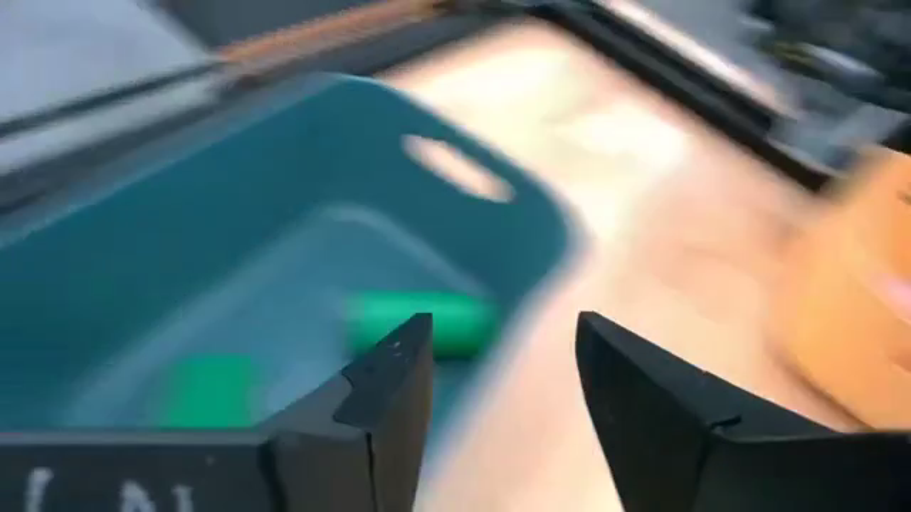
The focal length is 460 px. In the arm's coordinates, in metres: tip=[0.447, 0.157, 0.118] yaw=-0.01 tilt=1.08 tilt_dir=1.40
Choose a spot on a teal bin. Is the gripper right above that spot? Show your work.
Teal bin: at (204, 255)
Going straight down, the gripper lands at: (408, 474)
Offset right in the image ≈ -0.100 m
Offset up in the image ≈ 0.071 m
Image right, in the arm's axes = (cos(yaw), sin(yaw)) = (cos(-0.01), sin(-0.01)) = (1.000, -0.010)
Image up, in the arm's axes = (-sin(yaw), cos(yaw)) = (0.010, 1.000)
Move = offset right × image right + offset up × image up = -0.100 × (1.000, -0.010) + 0.071 × (0.010, 1.000) = (-0.099, 0.072) m
Goal = tip + move = (0.447, 0.157) + (-0.099, 0.072) = (0.348, 0.229) m
Distance to move = √((-0.099)² + 0.072²) = 0.122 m
Lined up (within 0.02 m)? 0.122 ≥ 0.02, so no
